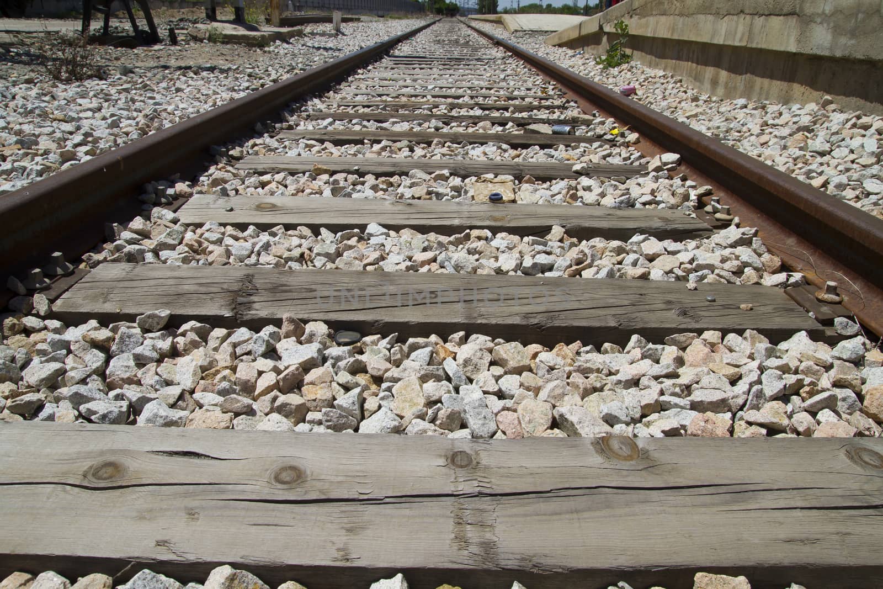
Relative to the camera, the wooden railroad tie at <435, 300> sits at a depth of 1.38 m.
